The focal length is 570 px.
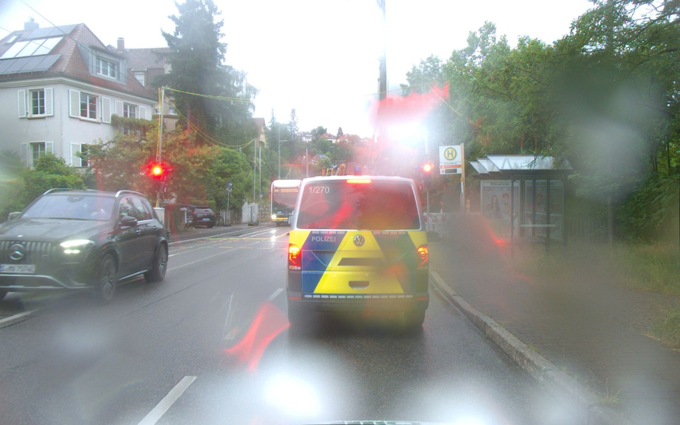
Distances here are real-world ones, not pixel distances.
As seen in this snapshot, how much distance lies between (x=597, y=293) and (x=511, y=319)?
3.27m

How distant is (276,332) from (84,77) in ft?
109

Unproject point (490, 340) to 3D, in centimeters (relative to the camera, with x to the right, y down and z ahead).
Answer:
(180, 156, 711)

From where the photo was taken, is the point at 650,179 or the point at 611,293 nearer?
the point at 611,293

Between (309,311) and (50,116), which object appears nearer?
(309,311)

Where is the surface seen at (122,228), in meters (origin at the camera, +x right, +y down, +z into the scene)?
(-3.82, 0.32, 9.79)

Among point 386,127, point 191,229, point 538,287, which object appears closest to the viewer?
point 538,287

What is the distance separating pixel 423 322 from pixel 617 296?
14.5ft

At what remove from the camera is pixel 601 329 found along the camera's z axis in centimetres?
675

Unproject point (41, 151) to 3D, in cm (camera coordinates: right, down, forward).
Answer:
(-1824, -327, 3426)

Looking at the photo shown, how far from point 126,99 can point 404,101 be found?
2622cm

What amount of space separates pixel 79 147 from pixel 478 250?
87.3ft

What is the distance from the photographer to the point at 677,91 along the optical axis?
39.1 feet

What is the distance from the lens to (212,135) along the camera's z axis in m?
48.0

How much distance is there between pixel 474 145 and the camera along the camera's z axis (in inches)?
1082

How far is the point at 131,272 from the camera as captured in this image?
10.1m

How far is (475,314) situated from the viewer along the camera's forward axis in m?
8.16

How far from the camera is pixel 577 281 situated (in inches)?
445

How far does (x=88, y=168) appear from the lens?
108ft

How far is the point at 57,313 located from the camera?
8.53m

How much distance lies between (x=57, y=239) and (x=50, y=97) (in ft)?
94.7

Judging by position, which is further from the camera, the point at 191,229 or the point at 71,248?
the point at 191,229

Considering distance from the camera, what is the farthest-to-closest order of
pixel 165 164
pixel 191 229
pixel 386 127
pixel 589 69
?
1. pixel 386 127
2. pixel 191 229
3. pixel 165 164
4. pixel 589 69
